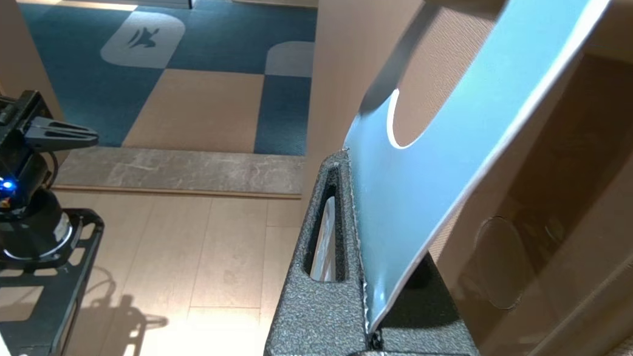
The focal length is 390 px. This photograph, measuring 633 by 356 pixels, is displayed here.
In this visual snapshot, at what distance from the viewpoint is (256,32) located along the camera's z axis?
8.087 ft

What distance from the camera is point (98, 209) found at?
1321mm

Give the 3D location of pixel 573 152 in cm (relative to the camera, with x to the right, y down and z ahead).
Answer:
(7.9, -0.8, 12.2)

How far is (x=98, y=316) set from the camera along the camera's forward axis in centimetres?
105.6

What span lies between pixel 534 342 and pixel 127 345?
1102mm

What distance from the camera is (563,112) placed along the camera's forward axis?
4.94 inches

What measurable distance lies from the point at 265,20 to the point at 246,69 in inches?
27.96

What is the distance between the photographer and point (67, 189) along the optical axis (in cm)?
136.3

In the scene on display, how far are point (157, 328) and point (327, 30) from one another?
86.8 centimetres

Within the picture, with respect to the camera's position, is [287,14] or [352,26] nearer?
[352,26]

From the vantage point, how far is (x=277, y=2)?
9.541 ft

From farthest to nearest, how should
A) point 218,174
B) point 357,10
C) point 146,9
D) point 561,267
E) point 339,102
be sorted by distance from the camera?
1. point 146,9
2. point 218,174
3. point 339,102
4. point 357,10
5. point 561,267

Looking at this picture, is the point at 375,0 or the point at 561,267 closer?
the point at 561,267

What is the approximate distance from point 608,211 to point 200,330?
1.094m

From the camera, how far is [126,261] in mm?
1184

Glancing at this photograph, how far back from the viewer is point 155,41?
226.1 centimetres

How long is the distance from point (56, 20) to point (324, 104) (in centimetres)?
236.5

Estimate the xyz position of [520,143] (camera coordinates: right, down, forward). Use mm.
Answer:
(76, -13, 147)

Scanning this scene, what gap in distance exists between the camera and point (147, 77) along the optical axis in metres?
1.952

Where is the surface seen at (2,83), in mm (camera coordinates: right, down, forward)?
(-882, -265, 1095)

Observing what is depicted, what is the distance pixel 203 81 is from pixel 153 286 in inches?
45.45

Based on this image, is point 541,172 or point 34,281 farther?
point 34,281

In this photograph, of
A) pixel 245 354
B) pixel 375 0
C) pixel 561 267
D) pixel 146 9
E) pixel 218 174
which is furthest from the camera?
pixel 146 9
